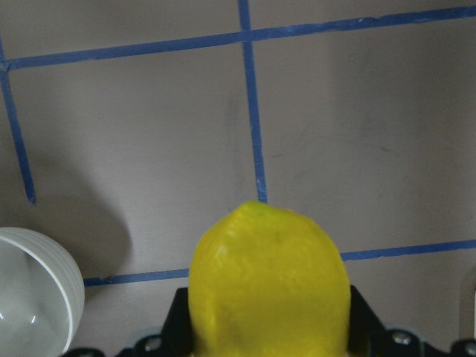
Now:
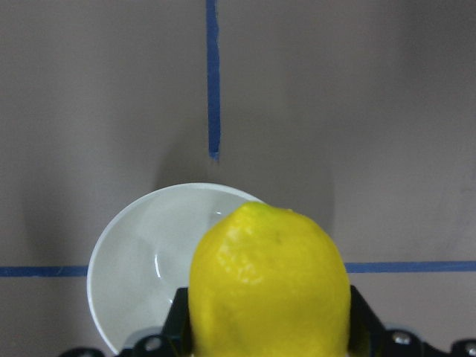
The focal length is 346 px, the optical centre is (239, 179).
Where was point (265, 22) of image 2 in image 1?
[47, 98]
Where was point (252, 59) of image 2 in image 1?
[43, 126]
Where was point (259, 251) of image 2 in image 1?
moved
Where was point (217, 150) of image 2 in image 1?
[33, 196]
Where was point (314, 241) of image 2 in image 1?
moved
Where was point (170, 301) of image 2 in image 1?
[22, 314]
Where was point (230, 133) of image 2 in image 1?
[40, 182]
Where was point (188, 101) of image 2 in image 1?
[3, 162]
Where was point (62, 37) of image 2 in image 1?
out of view
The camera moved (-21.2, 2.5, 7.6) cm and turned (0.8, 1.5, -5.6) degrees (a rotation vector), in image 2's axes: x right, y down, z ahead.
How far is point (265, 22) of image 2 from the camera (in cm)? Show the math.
Match in image 1: (47, 98)
Lens distortion: small
Without the rotation = (47, 98) rotated by (-0.8, -1.5, 5.6) degrees = (44, 83)
Parallax in x = 44 - 265 = -221 px
Pixels from centre = 44 - 239 = -195 px
Depth = (focal length * move right - pixels from centre * move ahead) / parallax = (346 * (-21.2) - (-195) * 7.6) / (-221) = (-7335.2 - (-1482)) / (-221) = -5853.2 / (-221) = 26.5 cm
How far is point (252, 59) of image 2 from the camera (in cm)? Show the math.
Match in image 1: (43, 126)
Lens distortion: small
Without the rotation = (43, 126) rotated by (-0.8, -1.5, 5.6) degrees = (37, 111)
Parallax in x = 37 - 252 = -215 px
Pixels from centre = 37 - 239 = -202 px
Depth = (focal length * move right - pixels from centre * move ahead) / parallax = (346 * (-21.2) - (-202) * 7.6) / (-215) = (-7335.2 - (-1535.2)) / (-215) = -5800 / (-215) = 27.0 cm
